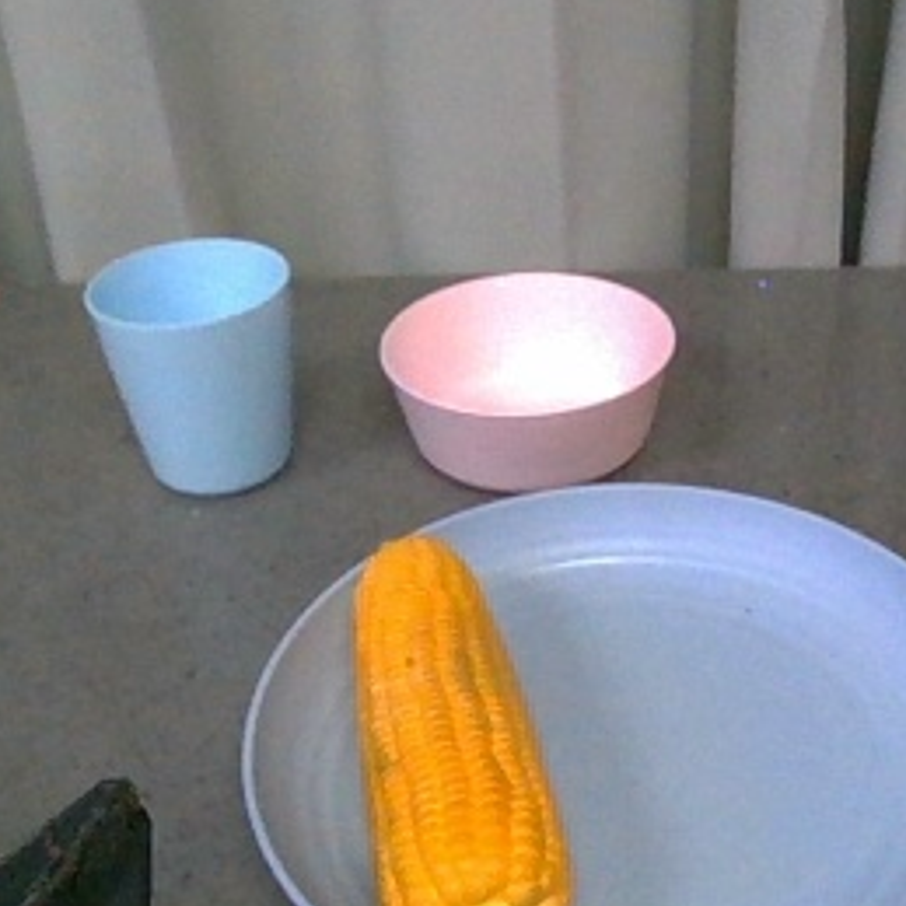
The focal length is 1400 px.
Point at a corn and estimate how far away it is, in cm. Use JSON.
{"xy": [470, 841], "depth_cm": 33.8}
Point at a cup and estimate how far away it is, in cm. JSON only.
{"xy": [222, 432], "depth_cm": 52.6}
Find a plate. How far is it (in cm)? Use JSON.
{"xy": [781, 725], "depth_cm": 42.5}
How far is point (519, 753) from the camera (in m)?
0.364
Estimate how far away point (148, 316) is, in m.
0.546
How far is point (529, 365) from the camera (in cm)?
60.4
